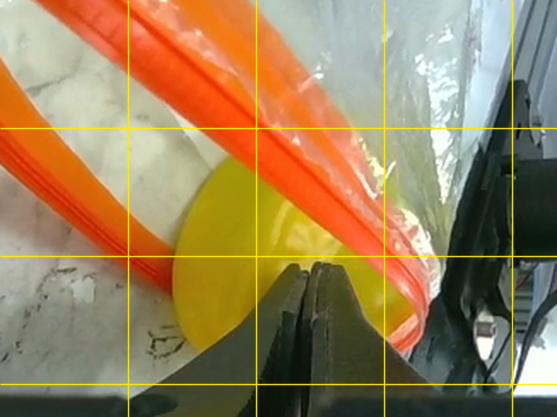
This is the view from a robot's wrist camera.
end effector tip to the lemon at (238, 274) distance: 1.9 cm
